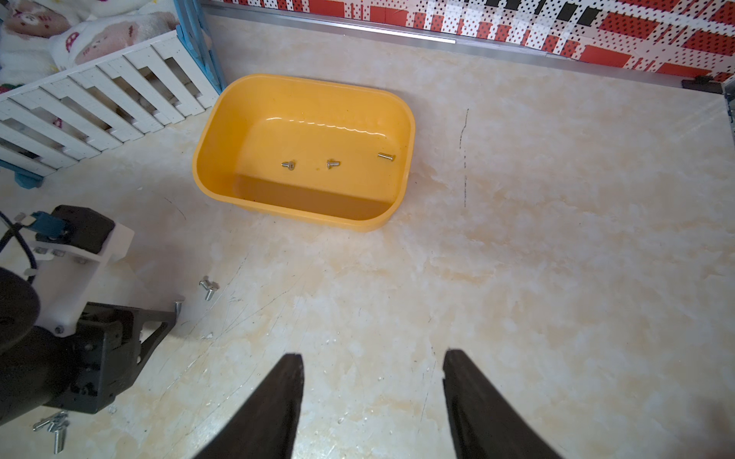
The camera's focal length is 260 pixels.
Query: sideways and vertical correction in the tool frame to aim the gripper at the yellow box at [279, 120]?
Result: 13.3 centimeters left and 4.9 centimeters up
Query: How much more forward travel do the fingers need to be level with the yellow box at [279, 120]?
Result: 33.7 centimeters
